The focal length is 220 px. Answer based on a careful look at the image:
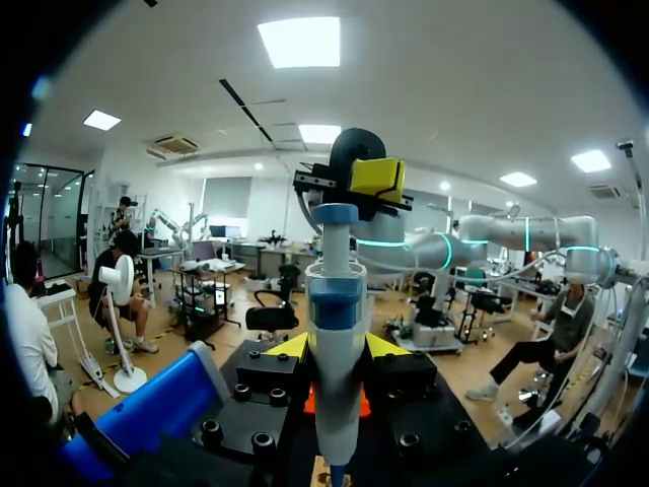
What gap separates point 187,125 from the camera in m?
2.15

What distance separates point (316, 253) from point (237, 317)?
6.564 feet

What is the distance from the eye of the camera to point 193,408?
0.500 feet

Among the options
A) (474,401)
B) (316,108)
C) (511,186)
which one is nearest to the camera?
(474,401)

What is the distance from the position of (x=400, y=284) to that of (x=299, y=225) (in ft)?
9.11

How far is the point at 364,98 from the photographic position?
1.82 m

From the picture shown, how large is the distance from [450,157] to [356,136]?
3607 mm

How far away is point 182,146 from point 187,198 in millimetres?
2501

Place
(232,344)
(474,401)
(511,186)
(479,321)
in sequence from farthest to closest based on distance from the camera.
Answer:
1. (511,186)
2. (479,321)
3. (232,344)
4. (474,401)

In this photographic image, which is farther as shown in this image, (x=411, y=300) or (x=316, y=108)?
(x=411, y=300)

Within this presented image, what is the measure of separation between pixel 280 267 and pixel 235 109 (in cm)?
240.1

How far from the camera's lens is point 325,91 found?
5.716ft

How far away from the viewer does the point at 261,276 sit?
12.946 feet

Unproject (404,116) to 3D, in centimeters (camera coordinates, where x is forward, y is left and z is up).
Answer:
(204.6, -81.0, 160.7)

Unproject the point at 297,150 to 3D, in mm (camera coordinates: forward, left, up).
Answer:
(3510, 662, 1851)

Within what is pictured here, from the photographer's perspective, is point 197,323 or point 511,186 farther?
point 511,186

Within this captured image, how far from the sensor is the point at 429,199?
17.185 feet

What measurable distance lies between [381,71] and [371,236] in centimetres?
183.2

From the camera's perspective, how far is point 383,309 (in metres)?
3.51

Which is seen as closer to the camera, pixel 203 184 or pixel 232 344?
pixel 232 344

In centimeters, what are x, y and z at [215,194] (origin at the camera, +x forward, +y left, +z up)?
(495.4, 316.9, 158.8)

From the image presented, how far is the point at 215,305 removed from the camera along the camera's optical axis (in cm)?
231.9

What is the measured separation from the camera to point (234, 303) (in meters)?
2.93
